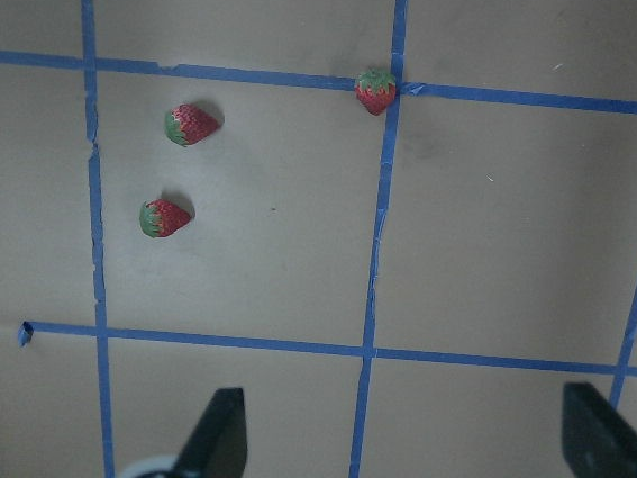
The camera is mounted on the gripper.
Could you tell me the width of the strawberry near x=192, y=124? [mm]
35 millimetres.
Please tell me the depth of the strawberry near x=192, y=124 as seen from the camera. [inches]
15.6 inches.
